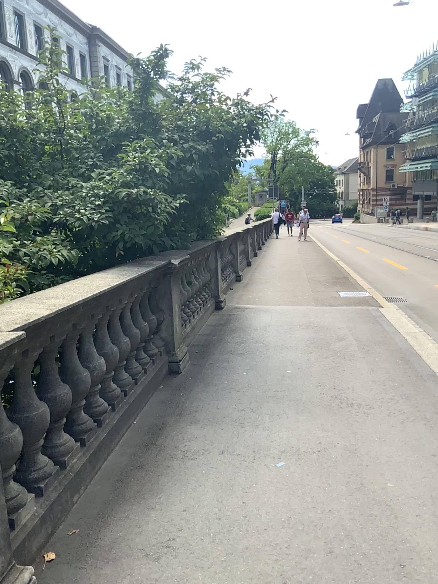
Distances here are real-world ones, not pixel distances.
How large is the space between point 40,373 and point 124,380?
130cm

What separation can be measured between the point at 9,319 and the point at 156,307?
250 cm

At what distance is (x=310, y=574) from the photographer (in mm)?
2085

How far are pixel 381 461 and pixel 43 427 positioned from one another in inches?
73.5

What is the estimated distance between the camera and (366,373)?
4.41 metres

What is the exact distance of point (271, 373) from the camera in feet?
14.9

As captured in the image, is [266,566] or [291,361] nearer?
[266,566]

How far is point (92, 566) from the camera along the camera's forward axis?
2.14m

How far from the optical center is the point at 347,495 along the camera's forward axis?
8.71 ft

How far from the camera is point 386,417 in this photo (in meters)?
3.57

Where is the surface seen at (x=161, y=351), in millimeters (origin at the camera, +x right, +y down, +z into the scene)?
(-507, 523, 4580)

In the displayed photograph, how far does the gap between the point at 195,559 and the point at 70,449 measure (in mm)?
915

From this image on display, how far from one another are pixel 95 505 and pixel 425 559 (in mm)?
1524

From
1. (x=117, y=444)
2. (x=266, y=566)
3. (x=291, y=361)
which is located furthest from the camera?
(x=291, y=361)

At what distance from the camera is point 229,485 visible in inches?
108

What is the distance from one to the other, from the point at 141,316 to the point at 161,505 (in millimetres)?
1762

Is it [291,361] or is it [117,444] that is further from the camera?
[291,361]

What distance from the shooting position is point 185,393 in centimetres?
415

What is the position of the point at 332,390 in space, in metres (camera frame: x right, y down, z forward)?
(0.89, 0.77, 4.07)

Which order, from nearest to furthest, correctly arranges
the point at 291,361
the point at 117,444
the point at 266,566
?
the point at 266,566, the point at 117,444, the point at 291,361

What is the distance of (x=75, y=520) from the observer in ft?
8.07

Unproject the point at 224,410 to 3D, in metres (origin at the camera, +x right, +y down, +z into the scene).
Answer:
(0.04, 0.85, 3.76)
